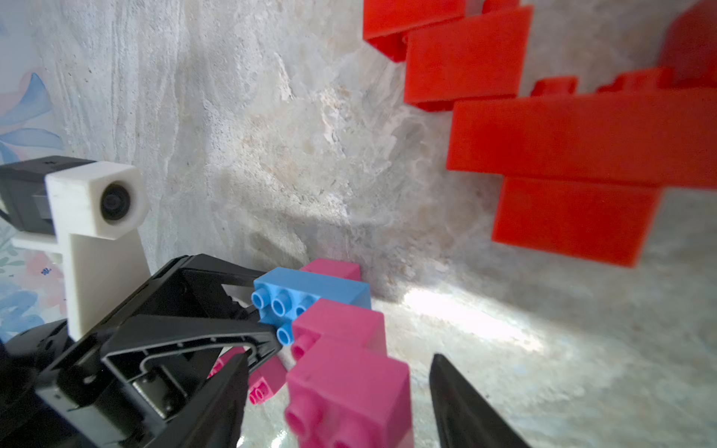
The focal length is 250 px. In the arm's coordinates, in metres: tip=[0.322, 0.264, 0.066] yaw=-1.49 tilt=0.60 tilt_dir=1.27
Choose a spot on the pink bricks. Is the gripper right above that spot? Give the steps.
Pink bricks: pixel (341, 329)
Spot straight below the gripper: (344, 367)
Offset right in the picture ≈ -0.003 m
Offset up in the picture ≈ 0.013 m
Picture right, in the arm's axes = (cos(yaw), sin(yaw)) = (cos(-1.49), sin(-1.49)) = (0.081, -0.997)
Picture up, in the arm's axes = (-sin(yaw), cos(yaw)) = (0.997, 0.081)
Move = offset right × picture right + offset up × picture up = -0.003 × (0.081, -0.997) + 0.013 × (0.997, 0.081) = (0.013, 0.004) m
Goal = tip + move = (0.322, 0.264) + (0.013, 0.004) = (0.335, 0.268) m
Distance to move = √(0.013² + 0.004²) = 0.014 m
Lined up (within 0.02 m)? 0.014 < 0.02, so yes
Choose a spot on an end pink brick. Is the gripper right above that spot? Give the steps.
End pink brick: pixel (349, 388)
Spot straight below the gripper: (344, 367)
Offset right in the picture ≈ 0.012 m
Offset up in the picture ≈ 0.012 m, after correcting for the viewing angle (in raw pixels, the point is below the landing spot)
Picture right, in the arm's axes = (cos(yaw), sin(yaw)) = (cos(-1.49), sin(-1.49)) = (0.081, -0.997)
Picture up, in the arm's axes = (-sin(yaw), cos(yaw)) = (0.997, 0.081)
Move = offset right × picture right + offset up × picture up = 0.012 × (0.081, -0.997) + 0.012 × (0.997, 0.081) = (0.013, -0.011) m
Goal = tip + move = (0.322, 0.264) + (0.013, -0.011) = (0.335, 0.253) m
Distance to move = √(0.013² + (-0.011)²) = 0.017 m
Lined up (within 0.02 m)? 0.017 < 0.02, so yes
